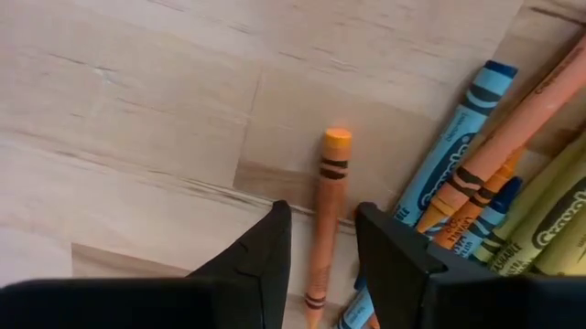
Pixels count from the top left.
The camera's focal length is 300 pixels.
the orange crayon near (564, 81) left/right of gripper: right
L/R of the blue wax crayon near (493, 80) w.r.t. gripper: right
